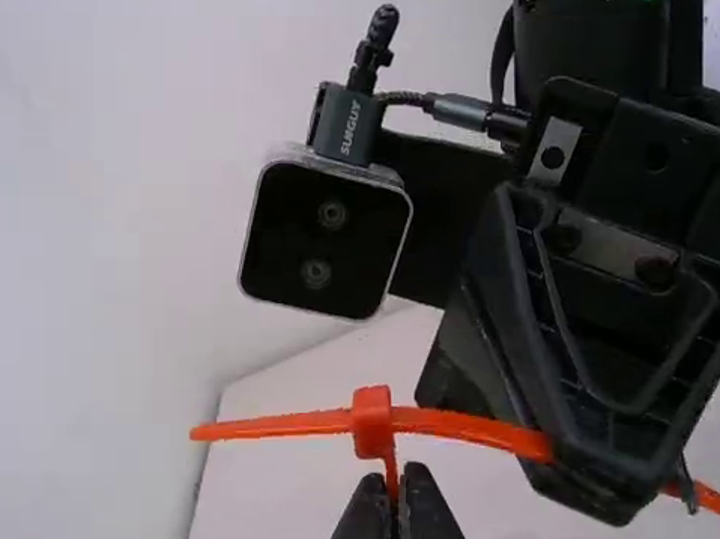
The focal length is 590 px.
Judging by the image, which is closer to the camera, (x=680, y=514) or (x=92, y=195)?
(x=680, y=514)

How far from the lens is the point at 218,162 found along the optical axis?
34.45 inches

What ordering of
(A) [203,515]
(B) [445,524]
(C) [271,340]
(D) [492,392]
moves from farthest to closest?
(C) [271,340] > (A) [203,515] > (D) [492,392] > (B) [445,524]

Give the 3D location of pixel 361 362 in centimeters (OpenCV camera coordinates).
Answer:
(0.3, 14.2, 88.9)

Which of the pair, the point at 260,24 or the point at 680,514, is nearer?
the point at 680,514

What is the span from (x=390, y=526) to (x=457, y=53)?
2.857ft

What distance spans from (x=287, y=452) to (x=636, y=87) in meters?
0.668

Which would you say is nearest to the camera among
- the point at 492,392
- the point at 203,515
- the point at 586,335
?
the point at 492,392

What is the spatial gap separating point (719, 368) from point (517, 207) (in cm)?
5.5

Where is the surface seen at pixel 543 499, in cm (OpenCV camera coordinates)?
(16.8, 21.1, 52.2)

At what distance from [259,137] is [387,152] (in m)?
0.734

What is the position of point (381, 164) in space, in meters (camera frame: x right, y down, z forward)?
(0.006, -0.030, 0.170)

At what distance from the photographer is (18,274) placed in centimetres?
65.0

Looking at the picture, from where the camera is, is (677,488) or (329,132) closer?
(677,488)

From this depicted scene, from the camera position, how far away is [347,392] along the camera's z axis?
832 millimetres

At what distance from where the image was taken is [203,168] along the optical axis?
87.5 centimetres

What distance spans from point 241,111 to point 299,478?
0.509 m

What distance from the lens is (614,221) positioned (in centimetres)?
14.1

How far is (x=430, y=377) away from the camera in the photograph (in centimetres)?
16.7

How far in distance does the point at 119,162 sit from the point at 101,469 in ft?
1.415

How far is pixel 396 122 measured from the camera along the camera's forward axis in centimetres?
88.2

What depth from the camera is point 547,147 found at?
152 mm

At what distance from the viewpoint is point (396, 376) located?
814 millimetres
